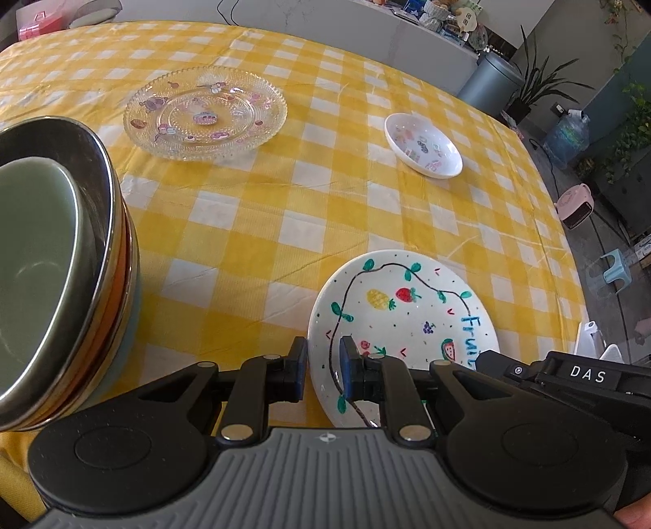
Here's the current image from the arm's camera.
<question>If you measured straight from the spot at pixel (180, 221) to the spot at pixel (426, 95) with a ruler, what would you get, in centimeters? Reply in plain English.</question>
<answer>That's roughly 40.1 centimeters.</answer>
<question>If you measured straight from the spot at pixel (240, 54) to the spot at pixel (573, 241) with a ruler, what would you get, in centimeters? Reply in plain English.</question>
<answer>That's roughly 168.4 centimeters.</answer>
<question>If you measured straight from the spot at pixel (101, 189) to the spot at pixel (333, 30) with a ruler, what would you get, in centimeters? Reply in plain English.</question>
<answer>That's roughly 160.3 centimeters.</answer>
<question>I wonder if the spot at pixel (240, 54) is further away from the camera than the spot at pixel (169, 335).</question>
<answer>yes</answer>
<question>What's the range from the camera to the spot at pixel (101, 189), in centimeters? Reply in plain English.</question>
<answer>Somewhere near 8.2 centimeters.</answer>
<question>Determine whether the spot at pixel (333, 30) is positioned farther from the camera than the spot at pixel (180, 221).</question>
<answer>yes</answer>
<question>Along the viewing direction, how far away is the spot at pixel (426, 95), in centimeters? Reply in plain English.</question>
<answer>Looks like 39.0 centimeters.</answer>
